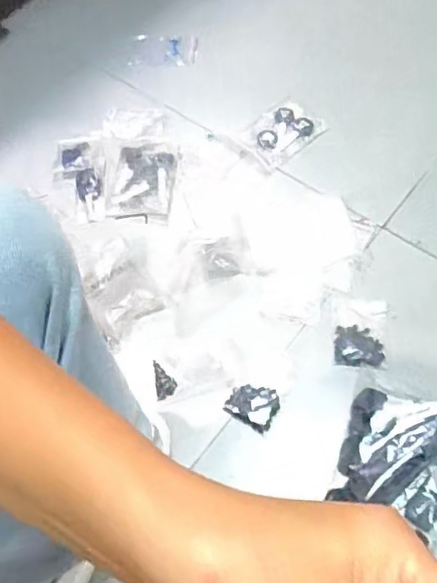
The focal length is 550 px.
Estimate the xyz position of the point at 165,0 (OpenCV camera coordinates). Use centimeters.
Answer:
(-9.8, -53.8, 100.0)

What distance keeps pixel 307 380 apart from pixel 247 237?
0.217m

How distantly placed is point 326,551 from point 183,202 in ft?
2.211

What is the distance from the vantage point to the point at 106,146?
2.811ft

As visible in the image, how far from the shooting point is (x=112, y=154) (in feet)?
2.774

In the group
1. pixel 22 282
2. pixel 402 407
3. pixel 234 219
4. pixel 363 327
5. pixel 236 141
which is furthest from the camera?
pixel 236 141

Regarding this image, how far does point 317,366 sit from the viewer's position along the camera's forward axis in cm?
66.2

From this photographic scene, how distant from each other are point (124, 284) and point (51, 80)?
1.756ft

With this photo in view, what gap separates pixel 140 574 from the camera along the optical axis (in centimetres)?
16.4

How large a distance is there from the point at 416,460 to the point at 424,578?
452 mm

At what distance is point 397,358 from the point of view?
26.20 inches

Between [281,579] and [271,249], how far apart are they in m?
0.609

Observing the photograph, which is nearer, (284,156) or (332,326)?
(332,326)

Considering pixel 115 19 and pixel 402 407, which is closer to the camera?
pixel 402 407

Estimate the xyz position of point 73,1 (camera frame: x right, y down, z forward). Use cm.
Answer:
(-27.0, -54.0, 101.4)

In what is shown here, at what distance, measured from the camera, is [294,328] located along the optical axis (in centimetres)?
69.4

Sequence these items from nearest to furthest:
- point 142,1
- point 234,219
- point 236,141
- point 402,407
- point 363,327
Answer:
point 402,407, point 363,327, point 234,219, point 236,141, point 142,1

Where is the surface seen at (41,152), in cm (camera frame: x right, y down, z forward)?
(-27.5, -21.6, 85.5)

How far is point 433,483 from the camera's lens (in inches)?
23.25

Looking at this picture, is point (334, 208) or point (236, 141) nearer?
point (334, 208)

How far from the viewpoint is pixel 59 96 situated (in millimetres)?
1062

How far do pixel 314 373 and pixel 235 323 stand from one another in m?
0.120

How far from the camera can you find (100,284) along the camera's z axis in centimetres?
74.7
